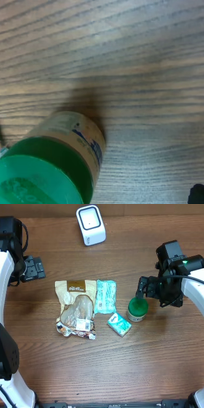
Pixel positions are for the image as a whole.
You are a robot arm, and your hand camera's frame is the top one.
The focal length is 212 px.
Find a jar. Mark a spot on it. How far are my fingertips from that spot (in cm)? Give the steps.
Where the fingertips would meet: pixel (87, 194), depth ≈ 9.5 cm
Jar: pixel (44, 182), depth ≈ 12.2 cm
Forward = object depth - fingertip depth = 12.2 - 9.5 = 2.7 cm
Right of the fingertips ≈ -2.5 cm
Down from the fingertips ≈ 0.4 cm
Distance = √(forward² + right² + down²) = √(2.7² + (-2.5)² + 0.4²) = 3.7 cm
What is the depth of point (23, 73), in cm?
19.2
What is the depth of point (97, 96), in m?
0.184
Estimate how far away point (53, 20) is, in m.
0.171
